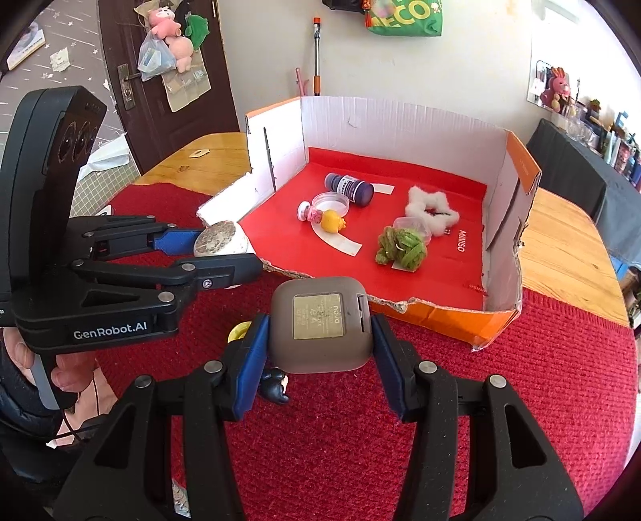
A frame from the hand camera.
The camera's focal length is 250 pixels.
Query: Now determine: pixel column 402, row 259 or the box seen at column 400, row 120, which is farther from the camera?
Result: the box seen at column 400, row 120
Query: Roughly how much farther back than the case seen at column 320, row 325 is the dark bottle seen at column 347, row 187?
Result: about 0.161 metres
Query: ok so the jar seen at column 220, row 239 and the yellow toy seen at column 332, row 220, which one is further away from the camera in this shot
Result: the yellow toy
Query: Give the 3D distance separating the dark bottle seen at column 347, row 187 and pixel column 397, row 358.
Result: about 0.220 metres
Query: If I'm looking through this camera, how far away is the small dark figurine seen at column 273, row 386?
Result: about 0.136 metres
